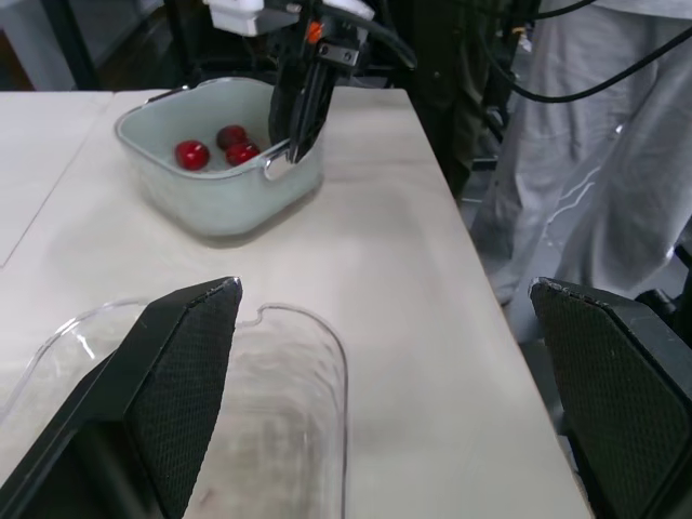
- depth at the person at (606,161): 0.84 metres
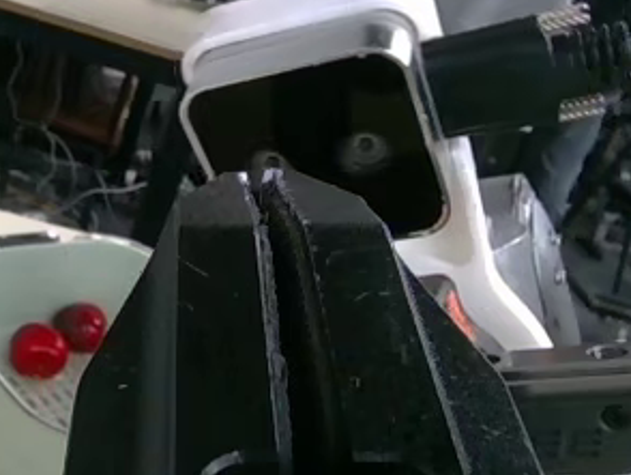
- depth at pixel (400,192): 0.16 metres
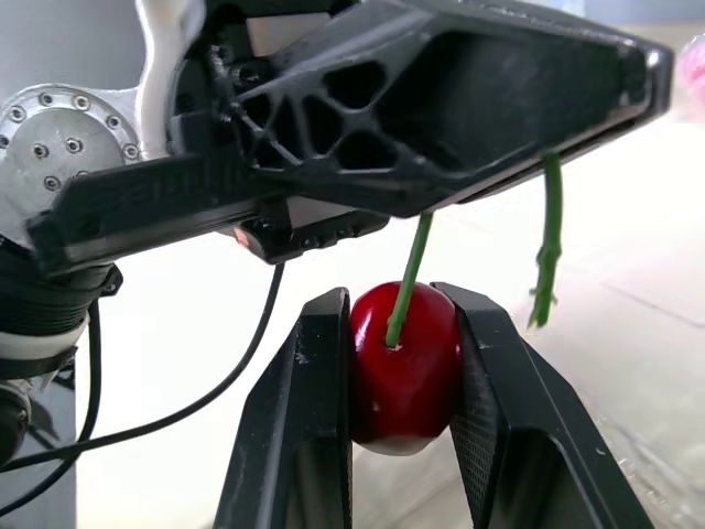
- depth at the green stem at (409,279): 0.08 metres
